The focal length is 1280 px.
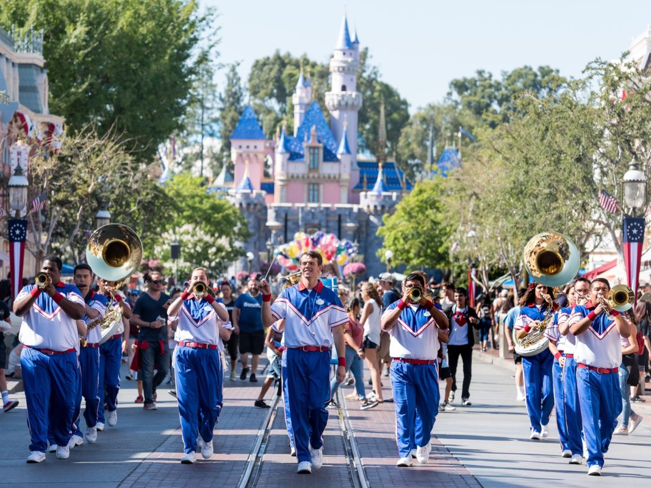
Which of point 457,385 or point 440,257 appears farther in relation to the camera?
point 440,257

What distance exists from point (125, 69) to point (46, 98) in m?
2.71

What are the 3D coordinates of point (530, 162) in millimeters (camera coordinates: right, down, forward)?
(4831, -1919, 30173)

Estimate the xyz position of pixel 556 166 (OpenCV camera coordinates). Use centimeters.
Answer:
(519, -173, 2874)

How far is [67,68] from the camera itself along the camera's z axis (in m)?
41.6

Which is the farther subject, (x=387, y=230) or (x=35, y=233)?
(x=387, y=230)

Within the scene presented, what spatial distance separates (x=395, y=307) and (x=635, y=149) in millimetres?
18775

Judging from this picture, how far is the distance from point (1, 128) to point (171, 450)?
2929 centimetres

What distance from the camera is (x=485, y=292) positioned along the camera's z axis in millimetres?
42876

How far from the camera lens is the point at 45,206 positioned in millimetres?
35123

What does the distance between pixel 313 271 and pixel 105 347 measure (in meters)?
3.67

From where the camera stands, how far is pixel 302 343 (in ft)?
34.8

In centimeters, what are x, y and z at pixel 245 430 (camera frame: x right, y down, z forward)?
(-86, 202, 1382)

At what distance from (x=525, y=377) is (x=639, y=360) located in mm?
4434

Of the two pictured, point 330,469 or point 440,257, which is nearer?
point 330,469

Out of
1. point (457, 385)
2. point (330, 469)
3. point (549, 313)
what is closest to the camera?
point (330, 469)

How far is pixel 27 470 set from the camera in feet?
34.6

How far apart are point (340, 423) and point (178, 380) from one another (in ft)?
13.0

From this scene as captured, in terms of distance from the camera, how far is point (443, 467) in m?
11.1

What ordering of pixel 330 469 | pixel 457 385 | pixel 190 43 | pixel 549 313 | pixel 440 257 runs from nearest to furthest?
1. pixel 330 469
2. pixel 549 313
3. pixel 457 385
4. pixel 190 43
5. pixel 440 257

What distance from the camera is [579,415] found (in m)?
11.4

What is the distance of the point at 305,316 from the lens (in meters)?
10.6

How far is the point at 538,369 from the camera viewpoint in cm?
1314
